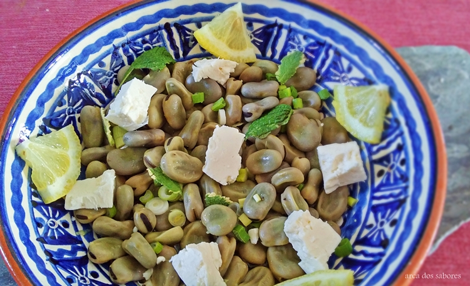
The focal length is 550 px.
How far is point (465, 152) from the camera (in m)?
0.35
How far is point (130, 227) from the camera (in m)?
0.30
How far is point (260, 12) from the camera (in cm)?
33.3
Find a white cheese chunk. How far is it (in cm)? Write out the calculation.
Pixel: (311, 240)
Endpoints: (295, 211), (327, 268)
Size in pixels = √((327 − 295)² + (268 − 211)²) = 65 px
Physical size ≈ 3.4 cm
Distance from the camera = focal length × physical size ÷ size in pixels = 550 × 3.4 ÷ 65 = 28.8 cm
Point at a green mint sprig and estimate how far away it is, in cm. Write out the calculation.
Pixel: (148, 62)
Endpoints: (114, 93), (168, 51)
Size in pixels = √((168 − 114)² + (93 − 51)²) = 68 px
Physical size ≈ 4.2 cm
Distance from the camera = focal length × physical size ÷ size in pixels = 550 × 4.2 ÷ 68 = 34.0 cm
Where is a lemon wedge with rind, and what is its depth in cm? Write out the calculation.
Pixel: (52, 162)
Endpoints: (51, 202), (54, 131)
Size in pixels = √((54 − 51)² + (202 − 131)²) = 71 px
Physical size ≈ 3.9 cm
Distance from the camera = focal length × physical size ÷ size in pixels = 550 × 3.9 ÷ 71 = 30.2 cm
